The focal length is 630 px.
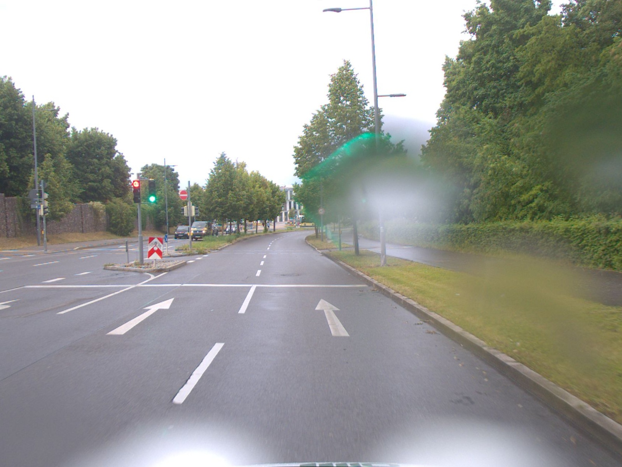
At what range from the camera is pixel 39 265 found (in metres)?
23.9

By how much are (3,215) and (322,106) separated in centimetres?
2683

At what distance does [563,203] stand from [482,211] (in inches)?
245

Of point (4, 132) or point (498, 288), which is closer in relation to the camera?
point (498, 288)

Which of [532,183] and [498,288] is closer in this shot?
[498,288]

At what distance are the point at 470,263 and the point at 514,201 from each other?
7.51 metres

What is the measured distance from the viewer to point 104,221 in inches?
2761

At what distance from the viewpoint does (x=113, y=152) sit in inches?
3059

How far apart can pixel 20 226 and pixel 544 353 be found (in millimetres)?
47502

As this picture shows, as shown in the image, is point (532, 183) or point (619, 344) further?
point (532, 183)

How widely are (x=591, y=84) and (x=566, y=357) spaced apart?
1924 cm

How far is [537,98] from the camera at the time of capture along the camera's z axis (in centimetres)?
3179

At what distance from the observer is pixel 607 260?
17.3m

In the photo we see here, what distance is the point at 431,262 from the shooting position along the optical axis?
20.8 m

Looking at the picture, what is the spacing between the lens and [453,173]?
36024mm

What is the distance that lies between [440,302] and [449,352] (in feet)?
12.7

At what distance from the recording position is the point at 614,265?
1664cm

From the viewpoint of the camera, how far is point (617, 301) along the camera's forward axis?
9080 millimetres

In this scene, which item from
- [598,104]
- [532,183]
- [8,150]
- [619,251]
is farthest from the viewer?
[8,150]

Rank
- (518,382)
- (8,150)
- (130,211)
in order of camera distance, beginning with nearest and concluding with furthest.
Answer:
(518,382) < (8,150) < (130,211)

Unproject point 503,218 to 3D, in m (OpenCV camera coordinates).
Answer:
(7.76, -0.57, 25.27)

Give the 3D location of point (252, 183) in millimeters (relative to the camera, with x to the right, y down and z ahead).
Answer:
(-6966, -5633, 74524)

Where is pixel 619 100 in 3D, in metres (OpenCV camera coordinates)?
(10.26, -4.21, 20.79)
